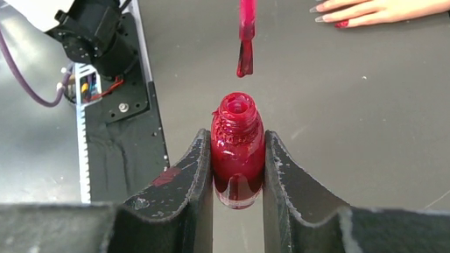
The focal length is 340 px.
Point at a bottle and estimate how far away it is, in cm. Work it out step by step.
Pixel: (236, 132)
Opposite edges: (212, 150), (264, 150)
Apparent size = 264 − 212 = 52 px
Physical size ≈ 1.8 cm
Distance = focal length × physical size / apparent size = 340 × 1.8 / 52 = 11.8 cm
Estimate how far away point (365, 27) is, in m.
0.49
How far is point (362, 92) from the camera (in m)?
0.45
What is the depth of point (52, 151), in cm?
51.1
